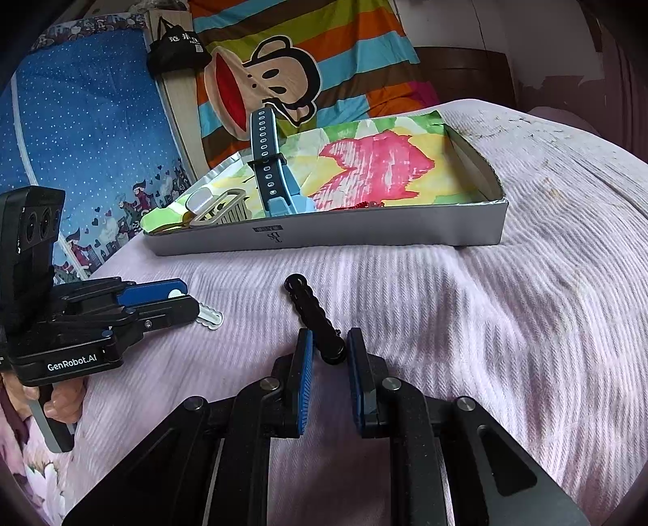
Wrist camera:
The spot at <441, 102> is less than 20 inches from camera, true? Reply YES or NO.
NO

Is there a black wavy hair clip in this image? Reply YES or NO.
YES

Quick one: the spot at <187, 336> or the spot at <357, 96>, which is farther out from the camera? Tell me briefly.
The spot at <357, 96>.

